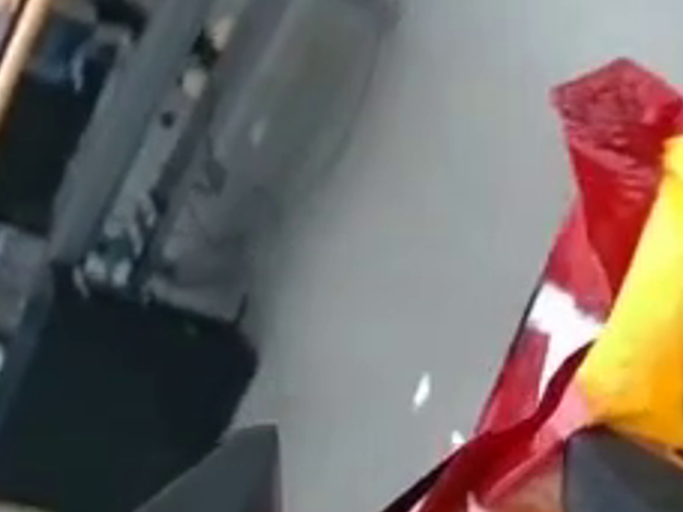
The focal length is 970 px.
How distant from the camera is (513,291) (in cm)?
182.3

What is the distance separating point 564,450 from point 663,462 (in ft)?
0.08

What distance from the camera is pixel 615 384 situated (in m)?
0.11

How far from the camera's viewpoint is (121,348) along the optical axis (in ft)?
7.57

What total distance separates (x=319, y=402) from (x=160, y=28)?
95.7cm

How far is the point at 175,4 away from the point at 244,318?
93.2 centimetres

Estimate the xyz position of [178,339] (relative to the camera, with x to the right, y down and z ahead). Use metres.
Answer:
(-0.396, 0.205, 2.355)

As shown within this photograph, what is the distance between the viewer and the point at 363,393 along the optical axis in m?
2.14

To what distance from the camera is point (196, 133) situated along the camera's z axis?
8.748 feet

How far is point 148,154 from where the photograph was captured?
2.46 metres

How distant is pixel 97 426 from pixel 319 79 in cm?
111.6

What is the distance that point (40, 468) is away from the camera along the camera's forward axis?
229.4 cm

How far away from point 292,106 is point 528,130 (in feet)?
3.05

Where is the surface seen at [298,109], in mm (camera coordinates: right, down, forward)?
(-121, -406, 2738)

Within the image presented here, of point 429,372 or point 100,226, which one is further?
point 100,226

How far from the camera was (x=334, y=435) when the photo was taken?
2.18 meters

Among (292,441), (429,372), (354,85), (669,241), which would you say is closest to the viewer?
(669,241)

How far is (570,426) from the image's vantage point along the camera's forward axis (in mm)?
113

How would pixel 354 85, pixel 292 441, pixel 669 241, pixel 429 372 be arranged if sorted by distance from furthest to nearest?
pixel 354 85 > pixel 292 441 > pixel 429 372 > pixel 669 241

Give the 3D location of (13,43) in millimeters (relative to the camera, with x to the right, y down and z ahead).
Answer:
(-747, -482, 2230)

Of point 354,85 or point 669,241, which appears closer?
point 669,241

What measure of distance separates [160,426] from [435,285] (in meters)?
0.81
